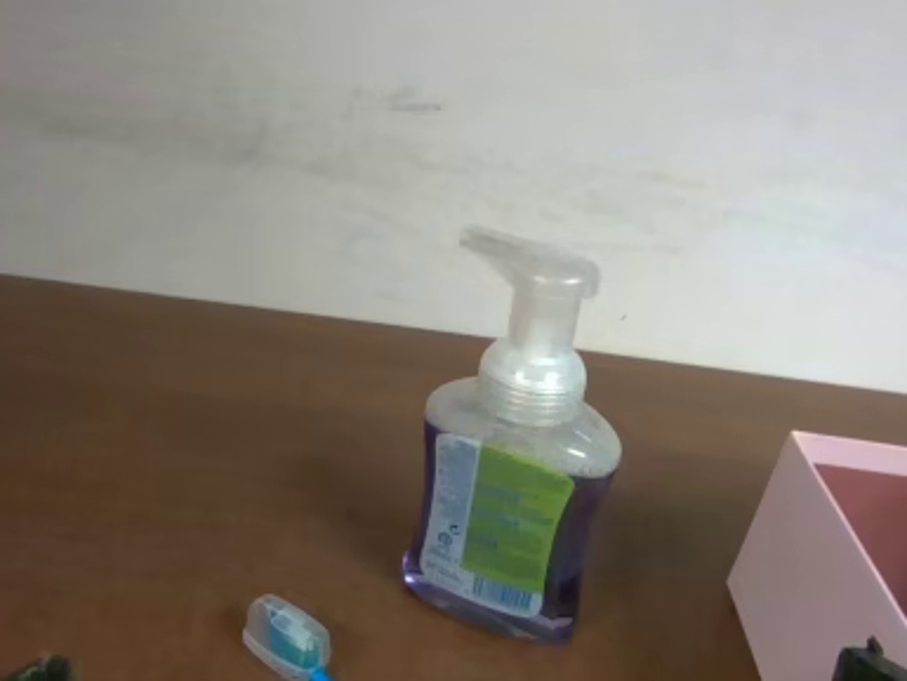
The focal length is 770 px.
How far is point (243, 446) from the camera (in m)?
0.445
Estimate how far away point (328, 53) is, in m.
0.528
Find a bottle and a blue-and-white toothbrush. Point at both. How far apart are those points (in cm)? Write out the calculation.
Bottle: pixel (519, 444), depth ≈ 29.2 cm
Blue-and-white toothbrush: pixel (283, 632), depth ≈ 30.1 cm
Offset in the image plane ≈ 11.8 cm
Depth offset = 30.1 − 29.2 = 0.9 cm
Total distance = √(offset in the image plane² + depth offset²) = √(11.8² + 0.9²) = 11.8 cm
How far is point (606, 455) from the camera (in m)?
0.296
